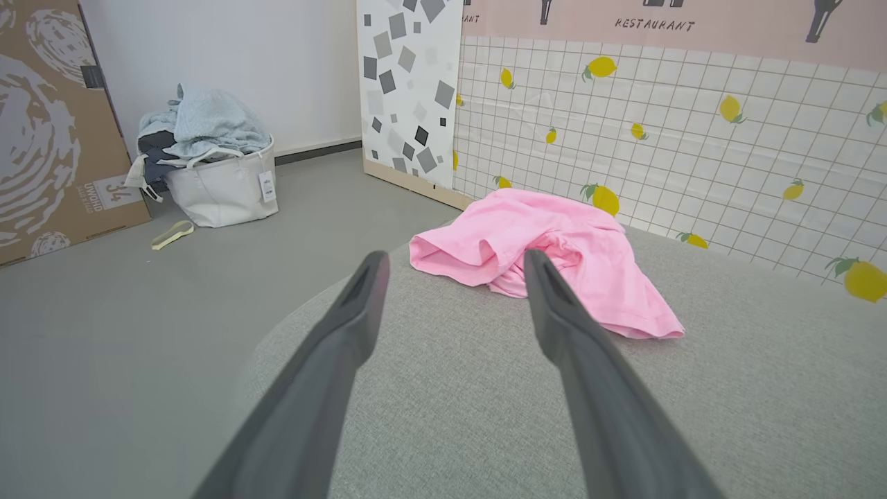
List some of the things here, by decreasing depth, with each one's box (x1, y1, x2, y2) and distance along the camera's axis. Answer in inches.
1. beige strap: [151, 220, 195, 250], 49.1 in
2. white patterned panel: [357, 0, 462, 188], 48.3 in
3. white fabric basket: [166, 138, 279, 227], 45.9 in
4. dark blue garment: [143, 148, 179, 183], 42.8 in
5. light blue garment: [138, 85, 271, 159], 41.9 in
6. white patterned panel: [454, 37, 887, 287], 27.8 in
7. pink cloth: [410, 189, 684, 339], 13.1 in

